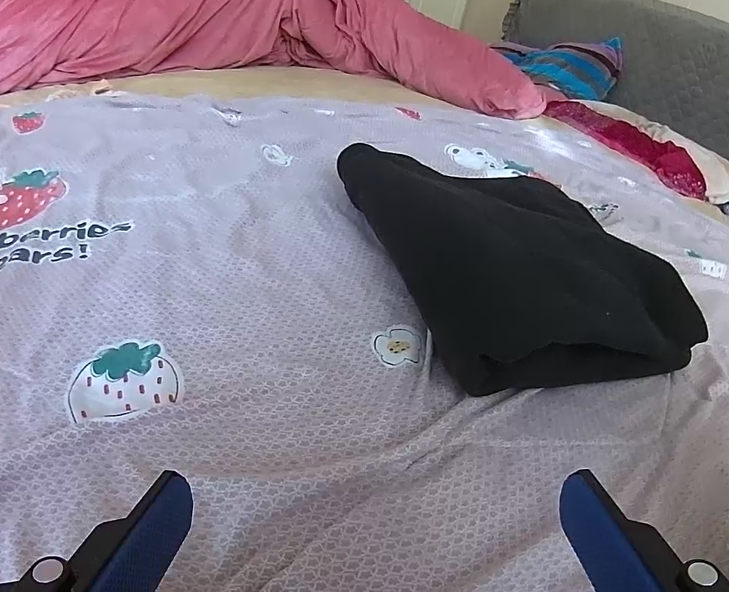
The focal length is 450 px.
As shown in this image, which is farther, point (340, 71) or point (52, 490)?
point (340, 71)

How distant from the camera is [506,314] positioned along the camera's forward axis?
21.1 cm

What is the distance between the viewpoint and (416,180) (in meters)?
0.33

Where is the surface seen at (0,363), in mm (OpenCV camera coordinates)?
(-194, 28, 182)

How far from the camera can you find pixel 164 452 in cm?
16.5

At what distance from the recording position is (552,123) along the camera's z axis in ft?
3.68

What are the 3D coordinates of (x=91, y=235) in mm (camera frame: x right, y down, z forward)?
(-202, -50, 293)

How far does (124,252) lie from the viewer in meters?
0.28

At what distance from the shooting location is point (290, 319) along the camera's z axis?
258 millimetres

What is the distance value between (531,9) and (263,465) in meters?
2.31

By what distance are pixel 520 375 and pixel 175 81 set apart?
3.024ft

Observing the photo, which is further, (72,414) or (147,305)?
(147,305)

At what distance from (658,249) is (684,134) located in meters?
1.11

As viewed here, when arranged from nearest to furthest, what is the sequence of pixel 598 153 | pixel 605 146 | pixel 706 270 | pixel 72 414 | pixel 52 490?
pixel 52 490 < pixel 72 414 < pixel 706 270 < pixel 598 153 < pixel 605 146

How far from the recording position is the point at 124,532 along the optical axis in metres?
0.07

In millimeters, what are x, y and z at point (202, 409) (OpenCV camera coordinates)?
(-73, 49, 191)

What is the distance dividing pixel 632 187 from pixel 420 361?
25.05 inches

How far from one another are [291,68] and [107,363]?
3.694 feet

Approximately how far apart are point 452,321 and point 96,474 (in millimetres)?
182

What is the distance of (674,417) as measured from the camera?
0.23m

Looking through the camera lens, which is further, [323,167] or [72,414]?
[323,167]

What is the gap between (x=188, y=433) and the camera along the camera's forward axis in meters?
0.18

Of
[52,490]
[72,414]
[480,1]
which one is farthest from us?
[480,1]
